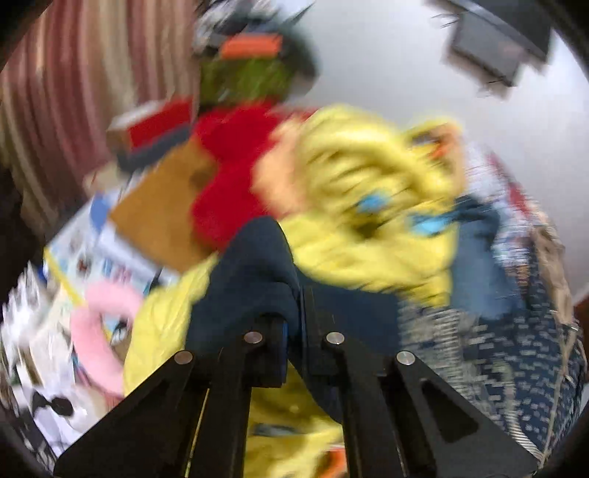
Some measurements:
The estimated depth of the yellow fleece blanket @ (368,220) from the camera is 23.6 cm.
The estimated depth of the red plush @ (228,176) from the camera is 25.4 cm.
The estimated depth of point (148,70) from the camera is 78.2 cm.
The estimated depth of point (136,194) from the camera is 31.4 cm.
